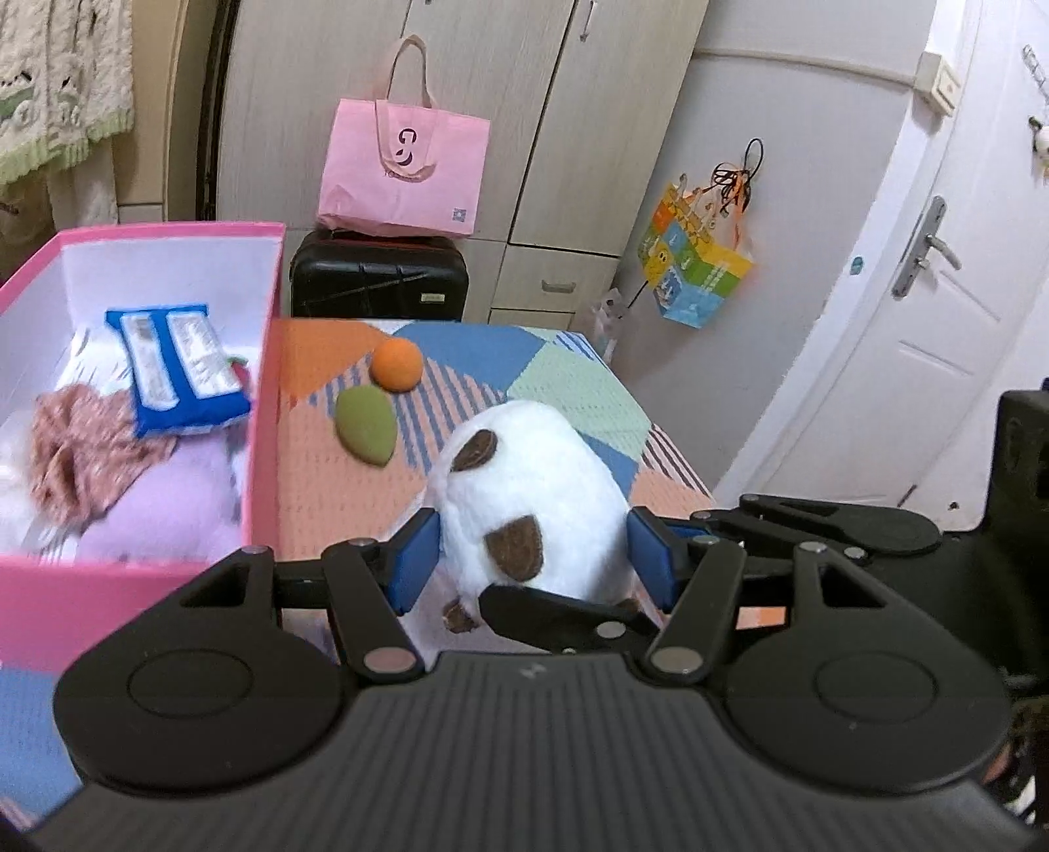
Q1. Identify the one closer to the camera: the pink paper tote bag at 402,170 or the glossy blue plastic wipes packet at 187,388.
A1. the glossy blue plastic wipes packet

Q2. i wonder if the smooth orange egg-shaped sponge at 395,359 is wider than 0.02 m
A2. yes

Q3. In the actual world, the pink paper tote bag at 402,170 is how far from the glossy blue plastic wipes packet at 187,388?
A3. 0.754 m

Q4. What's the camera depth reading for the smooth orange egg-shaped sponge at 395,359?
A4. 0.354 m

